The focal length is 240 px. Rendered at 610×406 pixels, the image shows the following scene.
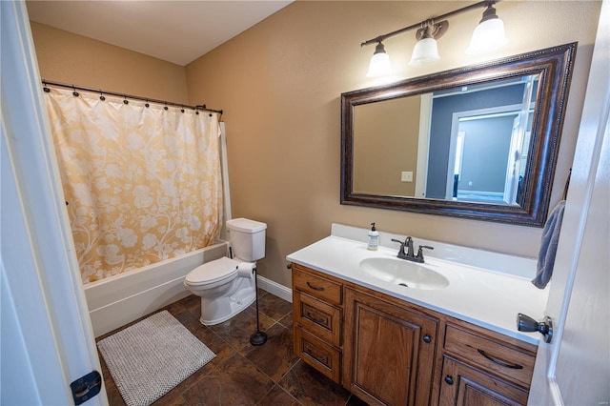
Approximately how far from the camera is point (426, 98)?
139 centimetres

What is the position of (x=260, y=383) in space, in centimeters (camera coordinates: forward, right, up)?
(151, -28, -114)

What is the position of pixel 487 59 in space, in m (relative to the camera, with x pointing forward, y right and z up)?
(1.19, 0.90, 0.71)

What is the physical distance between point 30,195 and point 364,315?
125 cm

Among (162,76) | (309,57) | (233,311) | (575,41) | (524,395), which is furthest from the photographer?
(162,76)

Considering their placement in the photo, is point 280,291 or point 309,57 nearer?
point 309,57

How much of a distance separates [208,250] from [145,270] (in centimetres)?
62

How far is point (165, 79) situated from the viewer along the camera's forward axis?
2.87 m

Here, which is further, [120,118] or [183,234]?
[183,234]

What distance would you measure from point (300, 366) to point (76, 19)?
10.9ft

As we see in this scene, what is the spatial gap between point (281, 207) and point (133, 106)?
5.24ft

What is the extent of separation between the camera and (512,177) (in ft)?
3.90

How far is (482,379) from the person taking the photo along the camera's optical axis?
3.00ft

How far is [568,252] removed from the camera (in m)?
0.59

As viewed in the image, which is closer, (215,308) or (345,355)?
(345,355)

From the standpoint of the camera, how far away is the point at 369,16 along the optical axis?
1.51 m

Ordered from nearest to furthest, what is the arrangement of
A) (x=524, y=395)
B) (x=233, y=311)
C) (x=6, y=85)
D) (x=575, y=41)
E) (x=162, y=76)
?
(x=6, y=85)
(x=524, y=395)
(x=575, y=41)
(x=233, y=311)
(x=162, y=76)

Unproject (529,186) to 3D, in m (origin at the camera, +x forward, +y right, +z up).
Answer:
(1.14, 1.07, 0.08)

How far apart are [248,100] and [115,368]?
2.35m

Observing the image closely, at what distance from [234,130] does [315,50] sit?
1.18 m

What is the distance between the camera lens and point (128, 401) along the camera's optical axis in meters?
1.40

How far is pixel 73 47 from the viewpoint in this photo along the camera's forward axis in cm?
225

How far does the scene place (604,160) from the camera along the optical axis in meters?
0.47
